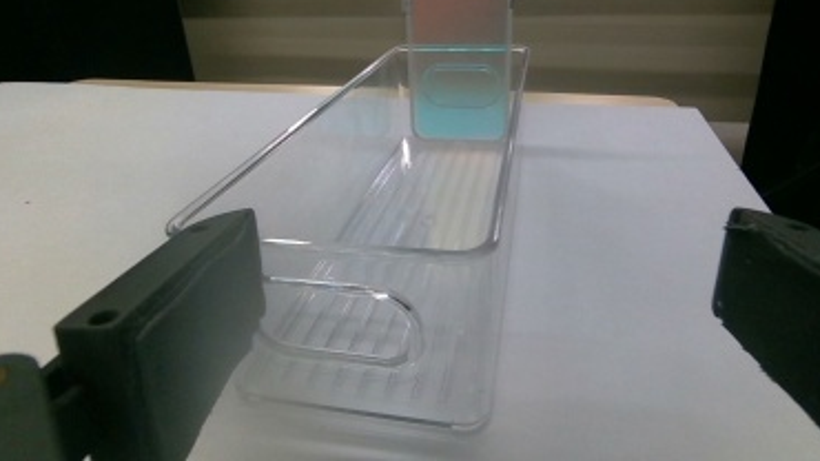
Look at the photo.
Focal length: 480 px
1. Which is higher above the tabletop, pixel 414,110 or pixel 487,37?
Pixel 487,37 is higher.
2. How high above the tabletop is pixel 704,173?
It's 0 mm up.
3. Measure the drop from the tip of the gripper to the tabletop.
I'd estimate 89 mm.
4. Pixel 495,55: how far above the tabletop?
It's 65 mm up.
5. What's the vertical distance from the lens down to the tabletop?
The camera is at 150 mm.
